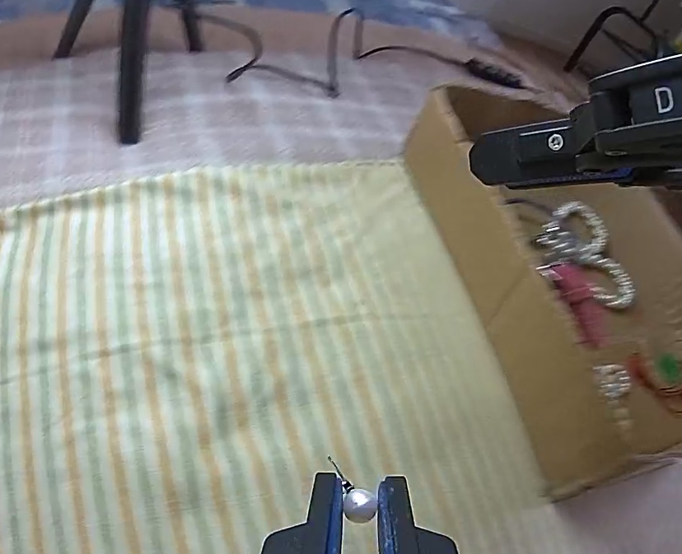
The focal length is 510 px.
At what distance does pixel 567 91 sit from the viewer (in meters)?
1.603

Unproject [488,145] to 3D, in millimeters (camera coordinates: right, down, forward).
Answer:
(50, -47, 167)

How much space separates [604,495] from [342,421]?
154 mm

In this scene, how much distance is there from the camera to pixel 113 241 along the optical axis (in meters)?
0.236

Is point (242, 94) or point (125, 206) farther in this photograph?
point (242, 94)

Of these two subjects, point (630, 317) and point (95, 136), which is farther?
point (630, 317)

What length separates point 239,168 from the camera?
0.941ft

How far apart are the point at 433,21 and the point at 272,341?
59.0 centimetres

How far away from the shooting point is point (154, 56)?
358 mm

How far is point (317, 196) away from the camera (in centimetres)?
29.8

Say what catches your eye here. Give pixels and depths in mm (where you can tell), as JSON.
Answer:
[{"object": "striped cloth", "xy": [24, 353], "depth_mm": 186}, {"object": "pearl earring", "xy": [358, 505]}]

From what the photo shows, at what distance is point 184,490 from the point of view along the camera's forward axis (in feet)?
0.572

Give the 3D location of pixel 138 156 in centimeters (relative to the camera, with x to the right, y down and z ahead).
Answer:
(-11.9, -7.5, 28.1)

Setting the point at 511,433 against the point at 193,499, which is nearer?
the point at 193,499

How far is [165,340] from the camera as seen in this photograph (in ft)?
0.697

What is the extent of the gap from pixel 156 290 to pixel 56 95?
19.4 centimetres

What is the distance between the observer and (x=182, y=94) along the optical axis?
333 millimetres

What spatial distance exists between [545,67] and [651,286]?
5.550 feet
